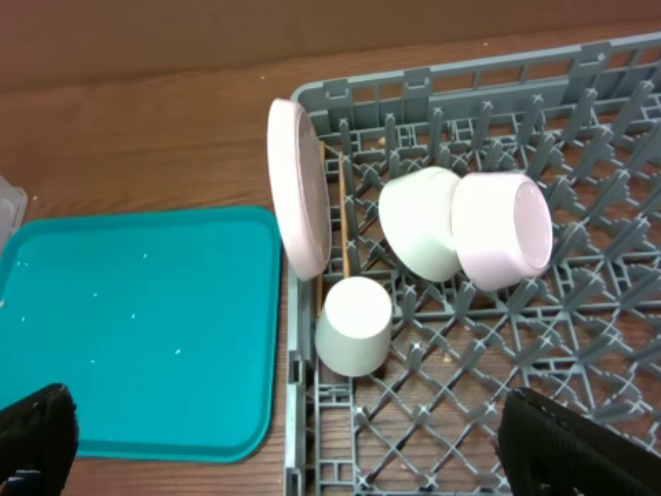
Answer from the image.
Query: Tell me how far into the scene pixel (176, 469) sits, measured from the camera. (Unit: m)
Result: Around 0.458 m
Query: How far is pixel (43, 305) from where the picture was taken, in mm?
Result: Around 560 mm
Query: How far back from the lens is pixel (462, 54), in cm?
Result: Around 66.9 cm
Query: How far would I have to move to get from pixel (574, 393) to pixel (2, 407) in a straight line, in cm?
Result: Around 62.9 cm
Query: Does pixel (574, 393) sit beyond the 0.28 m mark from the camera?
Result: Yes
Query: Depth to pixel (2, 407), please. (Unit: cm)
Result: Around 50.4 cm
